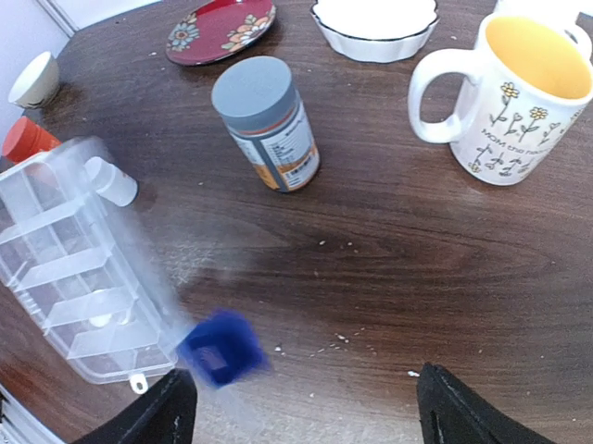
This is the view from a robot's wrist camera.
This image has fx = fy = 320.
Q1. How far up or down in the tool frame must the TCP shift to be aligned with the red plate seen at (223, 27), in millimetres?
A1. Move 181 mm up.

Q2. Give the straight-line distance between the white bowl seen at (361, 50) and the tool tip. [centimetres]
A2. That's about 29.9 cm.

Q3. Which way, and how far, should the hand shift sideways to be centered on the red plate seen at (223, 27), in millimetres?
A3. Roughly 108 mm left.

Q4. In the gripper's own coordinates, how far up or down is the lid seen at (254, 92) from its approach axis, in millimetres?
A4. Move 86 mm up.

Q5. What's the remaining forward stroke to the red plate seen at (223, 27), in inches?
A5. Around 14.8 in forward.

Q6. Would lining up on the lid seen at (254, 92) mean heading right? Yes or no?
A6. No

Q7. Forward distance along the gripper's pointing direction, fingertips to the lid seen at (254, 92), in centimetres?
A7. That'd be 12.7 cm.

